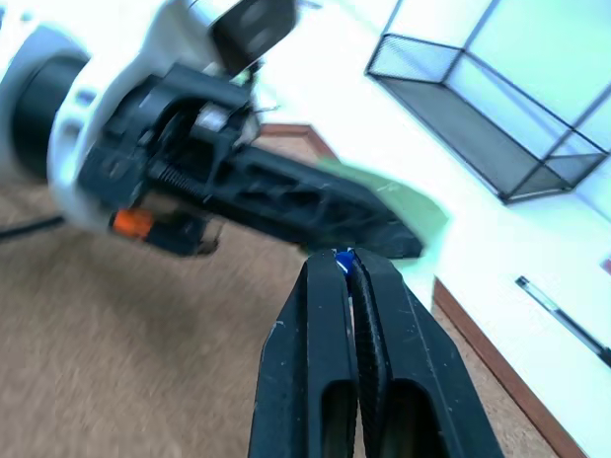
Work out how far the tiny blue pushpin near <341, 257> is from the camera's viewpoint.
The estimated depth of the tiny blue pushpin near <341, 257> from the camera is 9.3 cm.
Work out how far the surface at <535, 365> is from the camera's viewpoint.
The estimated depth of the surface at <535, 365> from the camera is 28.0 cm.
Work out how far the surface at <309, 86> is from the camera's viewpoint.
The estimated depth of the surface at <309, 86> from the camera is 48.1 cm.
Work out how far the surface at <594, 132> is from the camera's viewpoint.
The estimated depth of the surface at <594, 132> from the camera is 52.1 cm.
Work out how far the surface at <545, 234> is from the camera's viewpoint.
The estimated depth of the surface at <545, 234> from the camera is 43.2 cm.
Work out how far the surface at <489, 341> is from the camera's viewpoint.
The estimated depth of the surface at <489, 341> from the camera is 26.2 cm.
